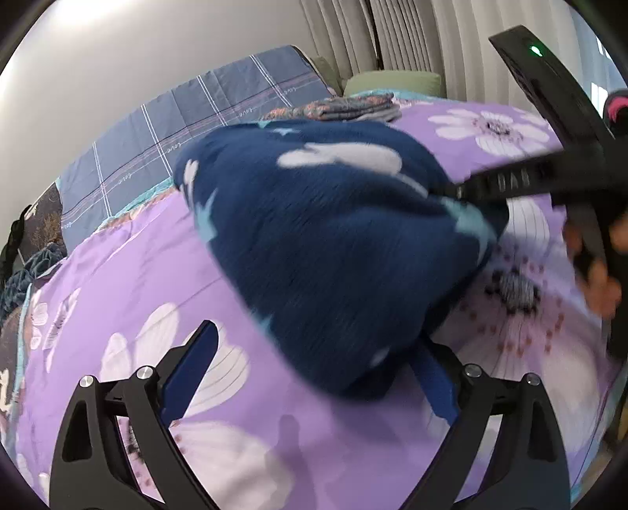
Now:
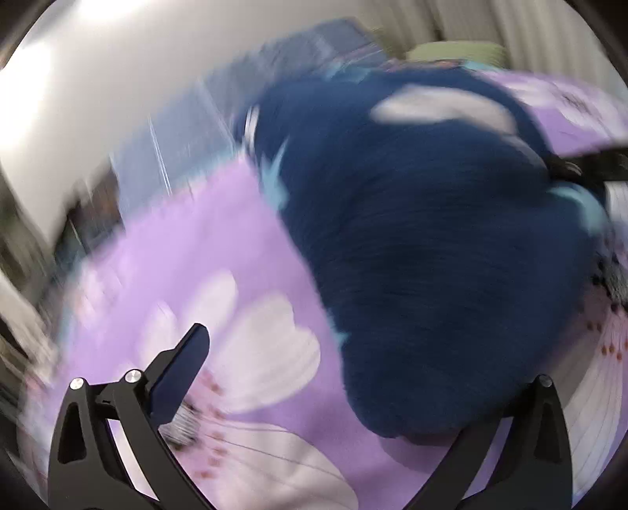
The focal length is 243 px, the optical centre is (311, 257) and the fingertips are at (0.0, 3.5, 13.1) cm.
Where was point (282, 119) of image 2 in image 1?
[214, 171]
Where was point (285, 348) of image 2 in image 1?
[223, 363]
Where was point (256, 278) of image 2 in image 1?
[195, 305]
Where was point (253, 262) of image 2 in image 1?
[192, 292]
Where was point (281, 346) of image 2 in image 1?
[219, 362]
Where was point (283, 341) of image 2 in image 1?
[220, 358]
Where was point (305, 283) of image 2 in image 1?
[236, 309]
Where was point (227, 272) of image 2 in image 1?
[171, 300]
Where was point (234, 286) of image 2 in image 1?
[177, 313]
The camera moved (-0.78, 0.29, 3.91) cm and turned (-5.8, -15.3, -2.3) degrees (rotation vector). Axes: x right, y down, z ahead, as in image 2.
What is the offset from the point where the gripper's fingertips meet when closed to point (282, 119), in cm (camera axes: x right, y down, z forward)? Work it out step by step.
In image 1: (214, 171)
Lens distortion: too large to triangulate
Depth by eye: about 13.5 cm
Right of the camera: about -1.8 cm
Down from the camera: about -8.7 cm
From the fingertips = (right, down, depth) - fingertips = (-1.8, -8.7, 13.5) - (0.0, 3.5, 13.1) = (-1.8, -12.2, 0.4) cm
Between the fingers? no
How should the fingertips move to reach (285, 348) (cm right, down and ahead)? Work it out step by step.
In image 1: (223, 363)
Lens distortion: too large to triangulate
Depth by eye: about 14.1 cm
Right of the camera: about -1.6 cm
Down from the camera: about 5.6 cm
From the fingertips = (right, down, depth) - fingertips = (-1.6, 5.6, 14.1) - (0.0, 3.5, 13.1) = (-1.6, 2.1, 1.0) cm
Between the fingers? no
